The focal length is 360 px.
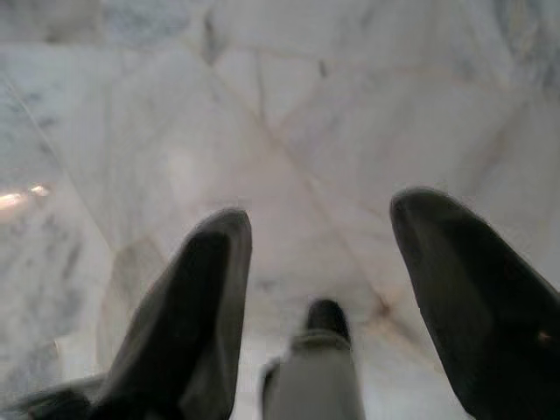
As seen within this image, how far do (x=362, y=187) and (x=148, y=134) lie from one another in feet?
1.495

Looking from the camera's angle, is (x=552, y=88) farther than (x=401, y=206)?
Yes

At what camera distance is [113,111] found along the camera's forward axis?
0.778 metres

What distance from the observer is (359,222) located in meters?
0.645

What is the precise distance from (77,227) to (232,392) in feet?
2.565

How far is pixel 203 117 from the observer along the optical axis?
2.365 feet

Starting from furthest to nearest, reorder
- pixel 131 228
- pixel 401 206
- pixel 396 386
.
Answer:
pixel 131 228
pixel 396 386
pixel 401 206

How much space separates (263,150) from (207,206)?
0.155m

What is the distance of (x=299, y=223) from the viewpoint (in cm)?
66.4

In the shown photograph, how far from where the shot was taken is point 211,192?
2.289 ft

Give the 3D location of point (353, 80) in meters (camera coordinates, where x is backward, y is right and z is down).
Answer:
(-0.680, 0.146, -0.244)

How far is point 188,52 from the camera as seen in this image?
75.6 cm

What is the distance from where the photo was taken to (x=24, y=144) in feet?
2.649

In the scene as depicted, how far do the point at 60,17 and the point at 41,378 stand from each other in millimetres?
811

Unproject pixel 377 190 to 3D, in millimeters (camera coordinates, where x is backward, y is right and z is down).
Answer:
(-644, 183, -30)

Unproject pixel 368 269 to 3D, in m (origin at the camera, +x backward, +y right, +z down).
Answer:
(-0.630, 0.163, 0.112)

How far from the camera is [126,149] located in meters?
0.749

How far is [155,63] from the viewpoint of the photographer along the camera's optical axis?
0.774 metres

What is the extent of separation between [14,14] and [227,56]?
1.853 ft

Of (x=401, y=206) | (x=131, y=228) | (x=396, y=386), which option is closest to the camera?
(x=401, y=206)

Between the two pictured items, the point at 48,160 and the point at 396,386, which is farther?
the point at 48,160

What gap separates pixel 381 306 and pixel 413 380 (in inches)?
5.05

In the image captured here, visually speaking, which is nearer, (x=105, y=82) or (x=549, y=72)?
(x=549, y=72)
